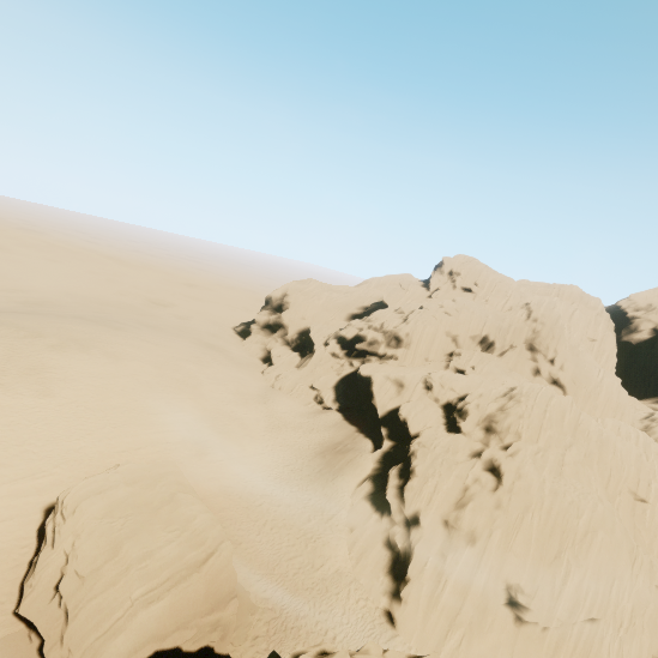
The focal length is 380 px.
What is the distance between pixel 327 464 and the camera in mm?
36951

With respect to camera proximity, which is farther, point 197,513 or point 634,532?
point 634,532

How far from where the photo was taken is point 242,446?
118 feet

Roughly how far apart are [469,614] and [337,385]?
108ft

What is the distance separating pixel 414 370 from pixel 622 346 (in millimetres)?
39102

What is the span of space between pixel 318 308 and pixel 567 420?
150 ft

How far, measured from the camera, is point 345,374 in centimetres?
5579

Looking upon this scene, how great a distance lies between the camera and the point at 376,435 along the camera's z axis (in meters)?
42.2

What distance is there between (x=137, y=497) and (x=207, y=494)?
29.5 ft

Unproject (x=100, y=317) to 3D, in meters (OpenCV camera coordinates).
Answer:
(-37.80, -1.94, 63.07)

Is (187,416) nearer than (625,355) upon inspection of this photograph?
Yes

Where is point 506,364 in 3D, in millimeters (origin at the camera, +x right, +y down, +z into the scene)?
(23043, 4694, 50055)

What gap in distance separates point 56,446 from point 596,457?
42.6 m

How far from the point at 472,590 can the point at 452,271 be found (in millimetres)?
49501

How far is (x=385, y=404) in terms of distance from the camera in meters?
43.8

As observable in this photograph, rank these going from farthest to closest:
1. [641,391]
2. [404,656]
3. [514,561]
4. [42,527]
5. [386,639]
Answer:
1. [641,391]
2. [514,561]
3. [386,639]
4. [42,527]
5. [404,656]

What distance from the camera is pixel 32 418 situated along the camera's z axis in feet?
85.7

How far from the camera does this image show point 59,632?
617 inches

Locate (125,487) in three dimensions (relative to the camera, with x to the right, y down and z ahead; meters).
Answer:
(-10.57, 8.22, 19.99)

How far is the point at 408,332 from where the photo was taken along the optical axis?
51.4 m

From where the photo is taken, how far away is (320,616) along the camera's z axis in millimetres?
22660

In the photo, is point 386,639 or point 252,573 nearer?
point 386,639

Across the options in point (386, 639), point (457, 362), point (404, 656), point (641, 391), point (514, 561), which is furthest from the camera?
point (641, 391)
